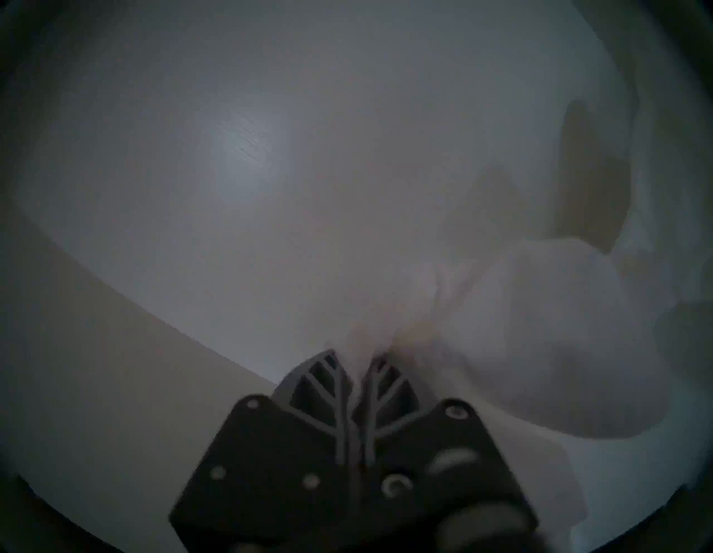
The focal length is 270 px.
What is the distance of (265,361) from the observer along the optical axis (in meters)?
0.391

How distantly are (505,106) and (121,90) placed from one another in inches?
21.79

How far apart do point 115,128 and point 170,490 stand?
40.3 cm

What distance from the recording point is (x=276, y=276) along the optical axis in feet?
1.207

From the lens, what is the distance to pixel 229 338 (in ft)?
1.218

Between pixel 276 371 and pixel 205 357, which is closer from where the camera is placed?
pixel 205 357

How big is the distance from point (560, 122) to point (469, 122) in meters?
0.207

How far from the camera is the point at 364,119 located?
1.142 feet

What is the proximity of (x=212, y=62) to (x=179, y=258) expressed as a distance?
0.830ft

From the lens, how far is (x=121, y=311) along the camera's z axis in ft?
0.986

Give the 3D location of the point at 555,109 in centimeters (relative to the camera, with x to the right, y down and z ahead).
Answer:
(35.9, -29.6, 41.0)

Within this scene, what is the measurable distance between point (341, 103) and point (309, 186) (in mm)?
117

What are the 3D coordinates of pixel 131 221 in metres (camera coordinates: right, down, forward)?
(-0.286, -0.068, 0.309)

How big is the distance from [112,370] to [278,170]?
29.0cm

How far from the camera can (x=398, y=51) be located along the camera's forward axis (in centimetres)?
33.6

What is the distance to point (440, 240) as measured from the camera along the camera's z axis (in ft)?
1.350

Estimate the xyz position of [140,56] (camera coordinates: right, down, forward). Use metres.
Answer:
(-0.276, -0.283, 0.263)

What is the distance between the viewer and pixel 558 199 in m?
0.450

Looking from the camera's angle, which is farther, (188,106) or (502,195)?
(502,195)

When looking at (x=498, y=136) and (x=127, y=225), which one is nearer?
(x=127, y=225)

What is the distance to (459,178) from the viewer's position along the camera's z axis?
0.397 meters
